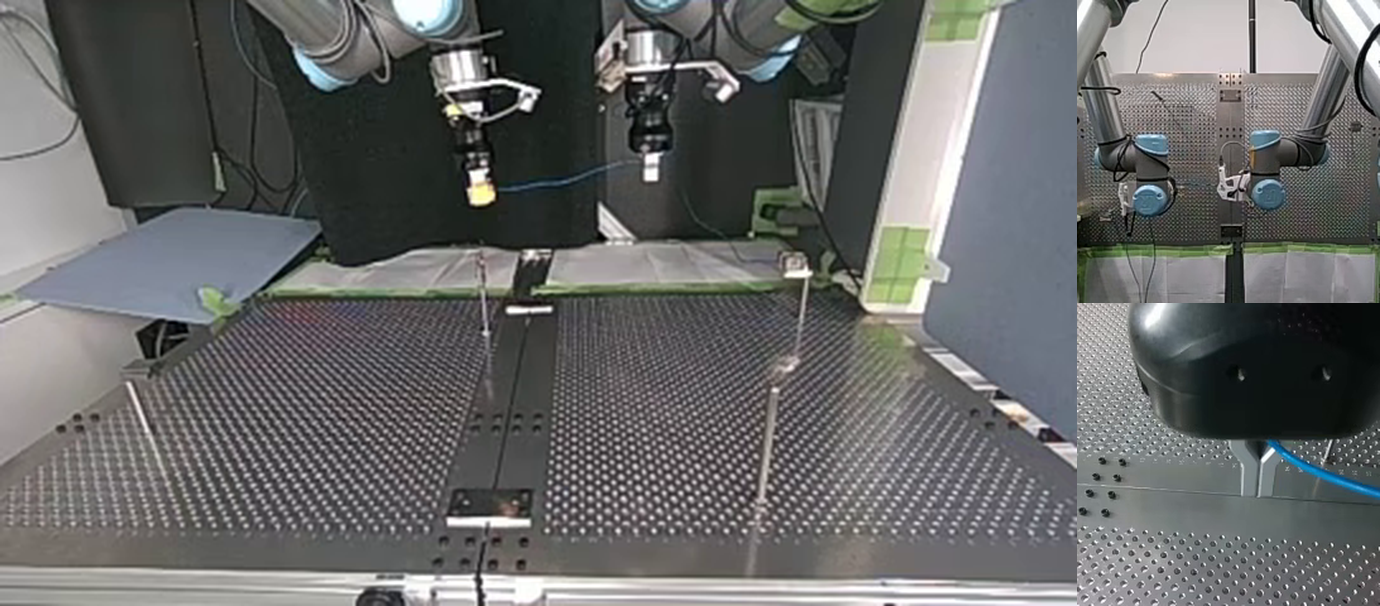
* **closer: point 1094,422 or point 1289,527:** Point 1289,527
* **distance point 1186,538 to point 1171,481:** 10 cm
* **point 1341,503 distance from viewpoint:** 54 cm
